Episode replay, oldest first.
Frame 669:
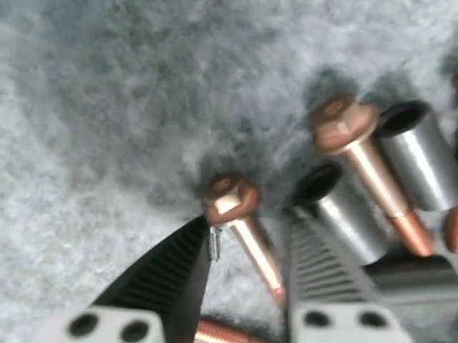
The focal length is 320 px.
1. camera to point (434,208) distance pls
It's about 12.4 centimeters away.
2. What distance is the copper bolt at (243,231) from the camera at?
It's about 13.3 centimeters away.
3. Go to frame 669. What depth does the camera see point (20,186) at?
Depth: 14.3 centimeters.
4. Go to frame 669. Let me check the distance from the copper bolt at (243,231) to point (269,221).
Somewhere around 1.9 centimeters.
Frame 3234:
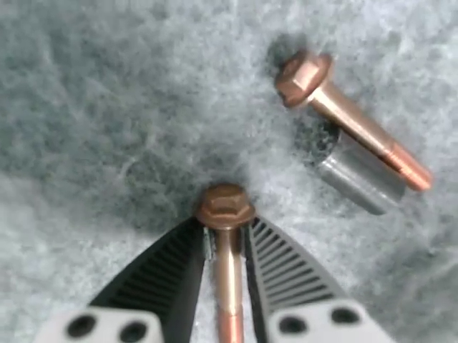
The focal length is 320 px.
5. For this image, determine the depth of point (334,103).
11.2 centimeters, roughly.
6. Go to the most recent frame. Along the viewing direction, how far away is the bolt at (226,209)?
11.2 centimeters from the camera.
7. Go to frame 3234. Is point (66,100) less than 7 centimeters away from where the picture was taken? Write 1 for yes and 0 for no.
0
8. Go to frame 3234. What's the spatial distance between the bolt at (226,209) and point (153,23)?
Straight line: 6.6 centimeters.
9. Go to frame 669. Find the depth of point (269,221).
14.7 centimeters, roughly.
